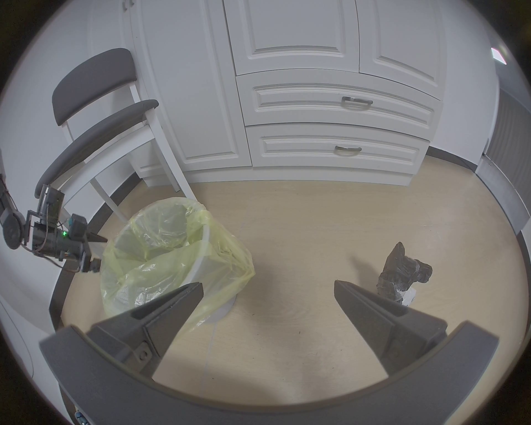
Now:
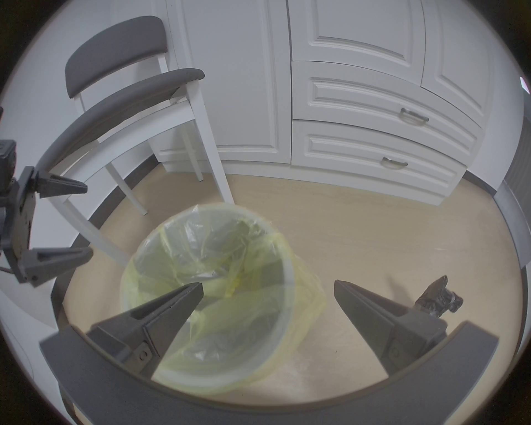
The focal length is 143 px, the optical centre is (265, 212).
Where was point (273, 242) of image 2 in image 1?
[200, 216]
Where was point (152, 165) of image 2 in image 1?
[135, 182]
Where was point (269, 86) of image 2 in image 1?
[221, 100]
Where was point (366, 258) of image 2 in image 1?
[326, 241]
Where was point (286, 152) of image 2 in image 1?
[246, 155]
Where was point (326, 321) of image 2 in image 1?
[287, 302]
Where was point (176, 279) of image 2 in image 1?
[145, 259]
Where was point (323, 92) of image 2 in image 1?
[266, 98]
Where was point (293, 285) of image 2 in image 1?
[206, 244]
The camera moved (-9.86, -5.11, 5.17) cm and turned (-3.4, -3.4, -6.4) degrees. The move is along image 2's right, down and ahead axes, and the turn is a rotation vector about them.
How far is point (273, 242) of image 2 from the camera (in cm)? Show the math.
Same point in image 1: (200, 216)
Lens distortion: small
Without the rotation = (200, 216) rotated by (3.4, 3.4, 6.4) degrees = (210, 201)
Parallax in x = 210 − 273 = -63 px
Pixels from centre = 210 − 265 = -55 px
Depth = (focal length × move right − pixels from centre × move ahead) ÷ parallax = (143 × (-9.86) − (-55) × 5.17) ÷ (-63) = (-1409.98 − (-284.35)) ÷ (-63) = -1125.63 ÷ (-63) = 17.9 cm
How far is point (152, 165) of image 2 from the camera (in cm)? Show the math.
Same point in image 1: (135, 182)
Lens distortion: too large to triangulate
Depth ≈ 85.7 cm
